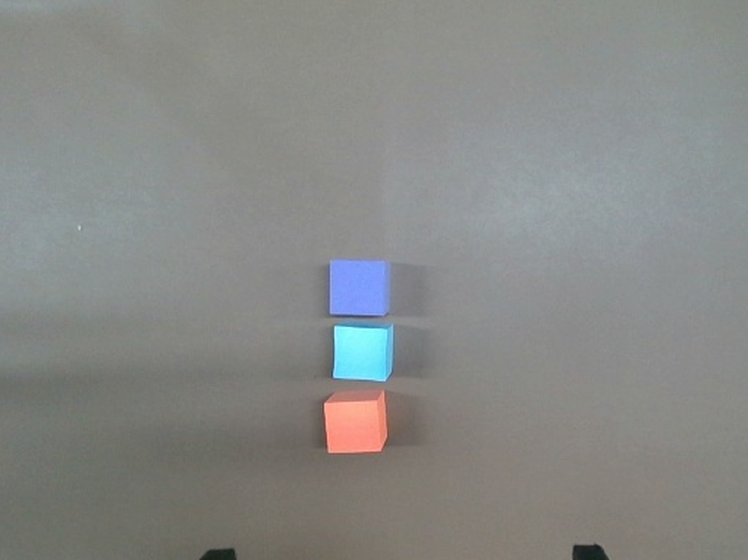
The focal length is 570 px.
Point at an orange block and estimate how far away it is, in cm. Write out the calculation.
Pixel: (357, 417)
Endpoints: (326, 421), (386, 421)
Size in the image = 386 − 326 = 60 px
Real size ≈ 7.0 cm
Distance from the camera = focal length × real size ÷ size in the image = 570 × 7.0 ÷ 60 = 66.5 cm
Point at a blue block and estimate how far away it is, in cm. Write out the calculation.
Pixel: (360, 282)
Endpoints: (330, 288), (389, 288)
Size in the image = 389 − 330 = 59 px
Real size ≈ 6.5 cm
Distance from the camera = focal length × real size ÷ size in the image = 570 × 6.5 ÷ 59 = 62.8 cm
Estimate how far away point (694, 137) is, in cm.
65.0
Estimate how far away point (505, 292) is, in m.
0.69
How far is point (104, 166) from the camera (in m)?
0.67
